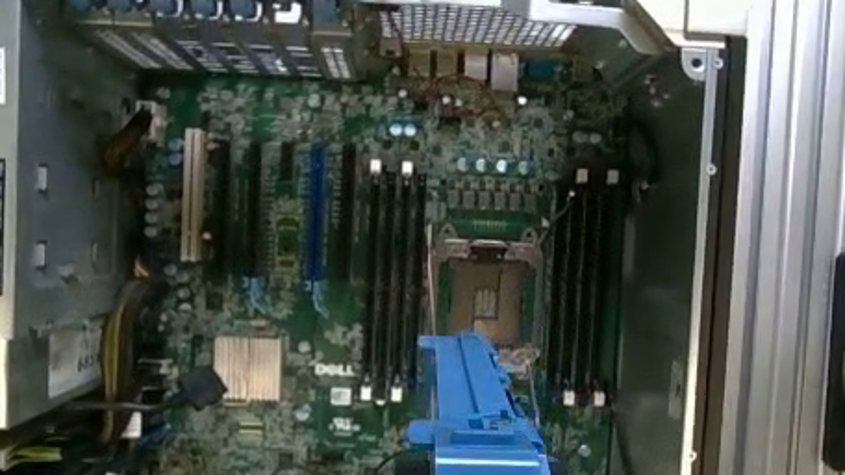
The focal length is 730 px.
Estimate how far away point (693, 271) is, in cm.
35.1
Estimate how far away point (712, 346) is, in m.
0.351
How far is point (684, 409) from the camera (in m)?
0.356
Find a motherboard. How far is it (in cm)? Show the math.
Position in the image: (332, 221)
Endpoints: (381, 81), (387, 458)
Apparent size = √((387 - 381)² + (458 - 81)²) = 377 px
True size ≈ 25.5 cm
Distance from the camera = focal length · true size / apparent size = 730 · 25.5 / 377 = 49.4 cm
